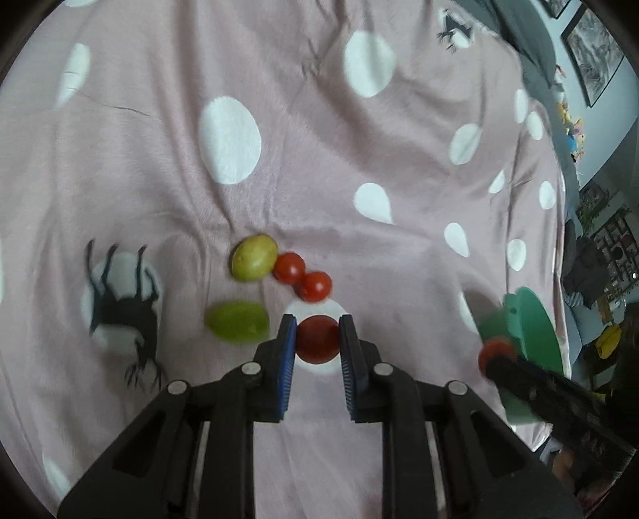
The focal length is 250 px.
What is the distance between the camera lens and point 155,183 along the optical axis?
0.139 metres

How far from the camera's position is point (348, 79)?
0.187 m

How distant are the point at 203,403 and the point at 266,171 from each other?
185 millimetres

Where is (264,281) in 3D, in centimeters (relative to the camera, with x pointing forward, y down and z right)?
(21.0, 1.7, -4.8)

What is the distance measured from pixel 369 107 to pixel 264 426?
11.75 inches

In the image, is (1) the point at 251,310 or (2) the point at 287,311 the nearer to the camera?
(1) the point at 251,310

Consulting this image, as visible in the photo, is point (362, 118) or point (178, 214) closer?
point (178, 214)

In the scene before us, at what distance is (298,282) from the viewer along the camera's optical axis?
21.0 centimetres

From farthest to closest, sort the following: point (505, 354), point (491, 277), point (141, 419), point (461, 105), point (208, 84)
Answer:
point (491, 277), point (461, 105), point (208, 84), point (505, 354), point (141, 419)

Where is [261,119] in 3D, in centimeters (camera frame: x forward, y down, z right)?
(18.6, -12.5, -5.1)

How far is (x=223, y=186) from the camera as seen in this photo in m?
0.176

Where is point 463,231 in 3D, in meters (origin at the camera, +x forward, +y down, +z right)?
(0.408, -0.058, 0.273)

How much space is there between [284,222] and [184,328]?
123 mm

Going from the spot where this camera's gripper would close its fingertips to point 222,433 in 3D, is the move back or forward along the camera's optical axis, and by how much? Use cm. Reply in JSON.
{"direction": "back", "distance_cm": 8.0}

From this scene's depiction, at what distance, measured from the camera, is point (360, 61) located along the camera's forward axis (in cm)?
17.6

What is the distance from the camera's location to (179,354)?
13.2 centimetres

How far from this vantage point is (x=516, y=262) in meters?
0.418

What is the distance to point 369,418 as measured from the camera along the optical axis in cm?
6.9

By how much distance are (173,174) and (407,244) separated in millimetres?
252

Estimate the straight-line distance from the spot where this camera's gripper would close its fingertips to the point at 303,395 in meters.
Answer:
0.078

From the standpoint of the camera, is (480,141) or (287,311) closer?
(287,311)

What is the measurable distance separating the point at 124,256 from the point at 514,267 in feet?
2.091

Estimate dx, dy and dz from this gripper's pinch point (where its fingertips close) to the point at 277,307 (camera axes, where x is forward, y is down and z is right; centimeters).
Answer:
(7.2, 0.4, -3.6)

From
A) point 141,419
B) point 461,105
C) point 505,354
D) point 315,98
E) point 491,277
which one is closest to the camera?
point 141,419

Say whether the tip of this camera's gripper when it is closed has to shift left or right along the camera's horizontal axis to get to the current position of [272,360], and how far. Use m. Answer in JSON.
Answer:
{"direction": "left", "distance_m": 0.017}

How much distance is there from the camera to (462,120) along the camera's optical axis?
251 mm

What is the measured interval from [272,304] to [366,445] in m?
0.145
